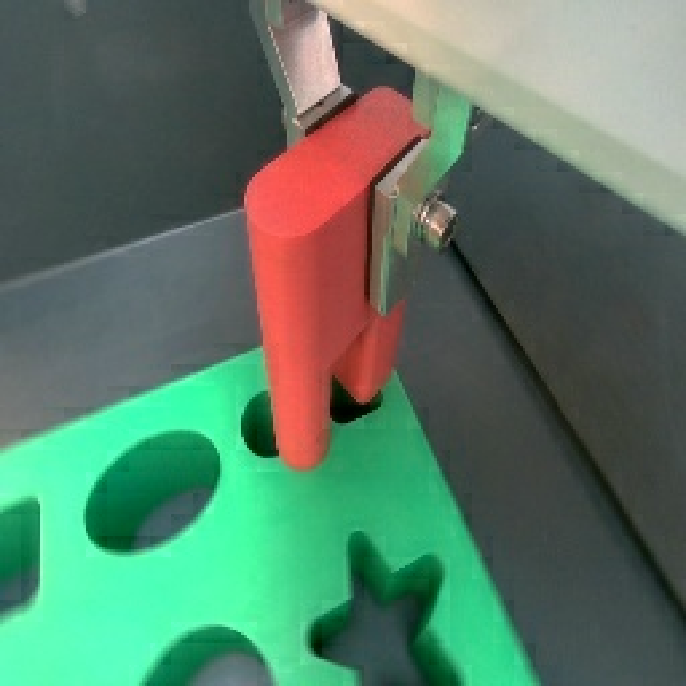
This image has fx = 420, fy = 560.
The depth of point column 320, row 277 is 11.3 cm.
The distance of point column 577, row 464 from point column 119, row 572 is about 24.0 cm.
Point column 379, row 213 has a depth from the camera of 11.3 cm.
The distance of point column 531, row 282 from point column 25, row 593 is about 31.0 cm.
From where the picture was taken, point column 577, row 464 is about 24.2 cm away.
